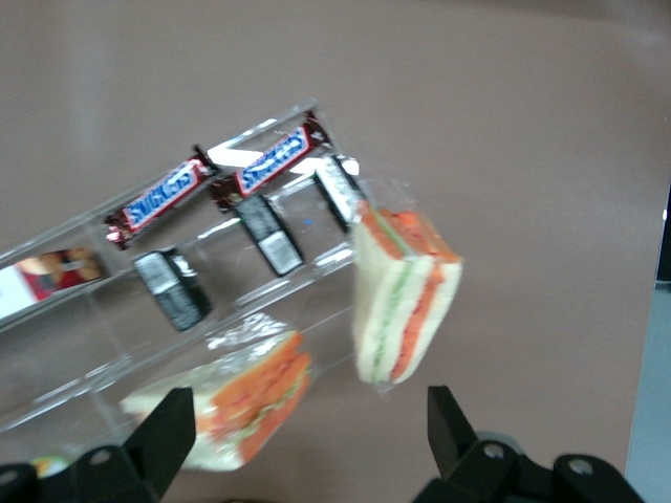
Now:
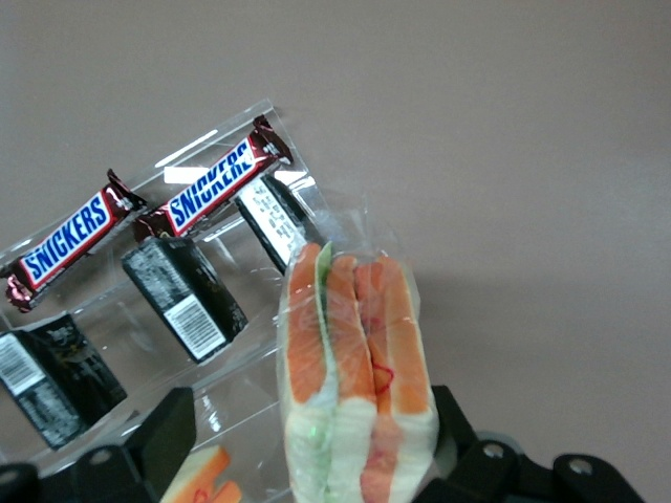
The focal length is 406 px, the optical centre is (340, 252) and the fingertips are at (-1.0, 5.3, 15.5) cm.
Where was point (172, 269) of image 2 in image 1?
[267, 214]
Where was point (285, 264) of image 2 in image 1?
[344, 213]
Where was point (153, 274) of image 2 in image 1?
[254, 216]
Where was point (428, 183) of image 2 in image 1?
[429, 168]
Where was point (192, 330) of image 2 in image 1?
[279, 255]
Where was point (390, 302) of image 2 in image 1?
[425, 227]
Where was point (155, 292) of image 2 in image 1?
[254, 229]
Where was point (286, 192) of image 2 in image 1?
[342, 166]
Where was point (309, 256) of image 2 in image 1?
[366, 206]
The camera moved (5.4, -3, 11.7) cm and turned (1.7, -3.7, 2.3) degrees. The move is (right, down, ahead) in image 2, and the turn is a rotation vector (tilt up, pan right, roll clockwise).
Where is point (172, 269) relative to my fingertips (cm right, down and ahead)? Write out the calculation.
Match in image 1: (267, 214)
Lens distortion: small
With the camera's turn undone = (267, 214) rotated by (-1.7, 3.7, -2.3) degrees = (293, 229)
Shift in x = 293 − 172 = 121 px
Pixels from centre = 293 − 340 = -47 px
Depth = (focal length × move right − pixels from centre × move ahead) / shift = (406 × 5.4 − (-47) × 11.7) / 121 = (2192.4 − (-549.9)) / 121 = 2742.3 / 121 = 22.7 cm
Right of the camera = (x − centre x) × depth / focal length = (172 − 340) × 22.7 / 406 = -9.4 cm
Down from the camera = (y − centre y) × depth / focal length = (269 − 252) × 22.7 / 406 = 1.0 cm
From the fingertips = (right, down, depth) − fingertips = (-9.4, 1.0, 22.7) − (-1.0, 5.3, 15.5) = (-8.4, -4.3, 7.2) cm
If I closed now, would that point be between the fingertips? no
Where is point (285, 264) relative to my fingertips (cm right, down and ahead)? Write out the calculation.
Match in image 1: (344, 213)
Lens distortion: small
With the camera's turn undone = (344, 213) rotated by (-1.7, 3.7, -2.3) degrees = (369, 224)
Shift in x = 369 − 285 = 84 px
Pixels from centre = 369 − 340 = 29 px
Depth = (focal length × move right − pixels from centre × move ahead) / shift = (406 × 5.4 − 29 × 11.7) / 84 = (2192.4 − 339.3) / 84 = 1853.1 / 84 = 22.1 cm
Right of the camera = (x − centre x) × depth / focal length = (285 − 340) × 22.1 / 406 = -3.0 cm
Down from the camera = (y − centre y) × depth / focal length = (264 − 252) × 22.1 / 406 = 0.7 cm
From the fingertips = (right, down, depth) − fingertips = (-3.0, 0.7, 22.1) − (-1.0, 5.3, 15.5) = (-2.0, -4.6, 6.6) cm
If I closed now, would that point be between the fingertips? no
